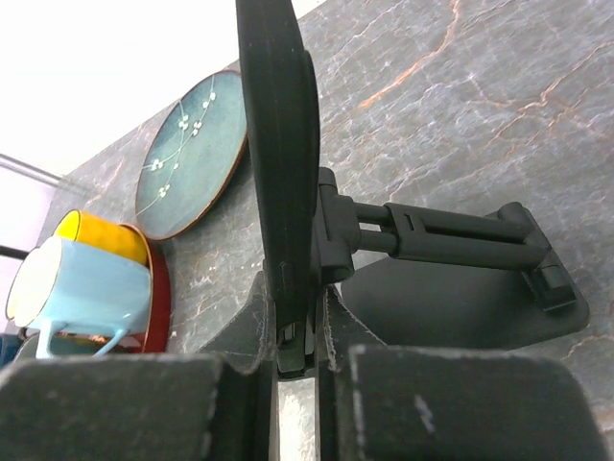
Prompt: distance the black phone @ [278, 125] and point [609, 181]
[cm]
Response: 19.1

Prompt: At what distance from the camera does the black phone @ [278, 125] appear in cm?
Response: 7.3

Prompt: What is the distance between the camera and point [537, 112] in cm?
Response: 21.8

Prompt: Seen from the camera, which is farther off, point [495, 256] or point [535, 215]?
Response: point [535, 215]

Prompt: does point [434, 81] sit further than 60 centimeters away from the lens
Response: No.

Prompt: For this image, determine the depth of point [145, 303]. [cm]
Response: 36.4

